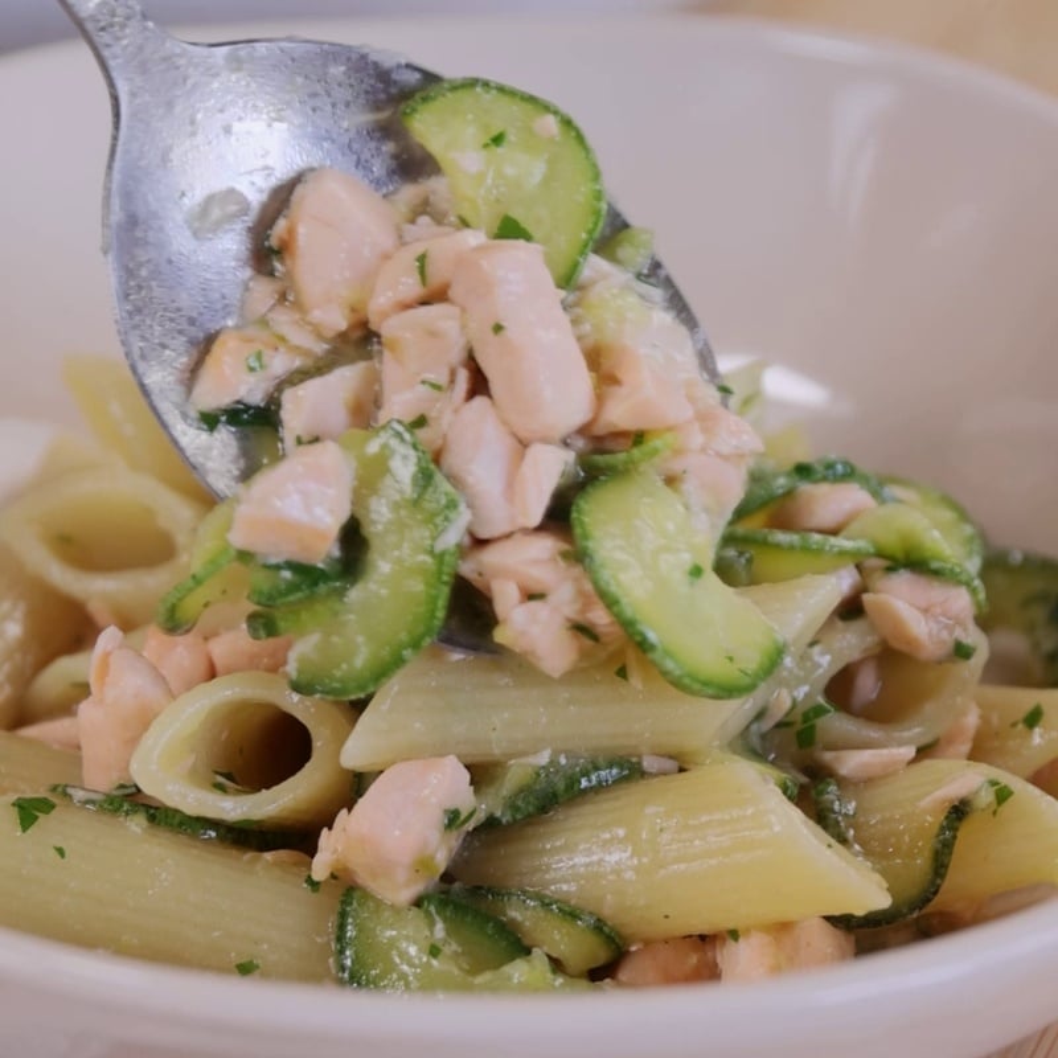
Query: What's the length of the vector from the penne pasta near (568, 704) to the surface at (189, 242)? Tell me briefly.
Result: Around 2.3 inches, point to point.
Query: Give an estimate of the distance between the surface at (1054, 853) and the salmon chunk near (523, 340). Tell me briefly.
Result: About 2.6 inches, straight-line.
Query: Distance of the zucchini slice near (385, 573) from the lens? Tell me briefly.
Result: Looks like 6.7 inches.
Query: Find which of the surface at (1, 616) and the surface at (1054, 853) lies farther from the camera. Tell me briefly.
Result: the surface at (1, 616)
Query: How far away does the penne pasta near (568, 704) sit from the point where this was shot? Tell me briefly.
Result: Somewhere near 7.0 inches.
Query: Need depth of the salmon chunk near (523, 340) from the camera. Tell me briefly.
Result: Maybe 6.9 inches.
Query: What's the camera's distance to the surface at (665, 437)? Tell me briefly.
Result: Somewhere near 7.0 inches.
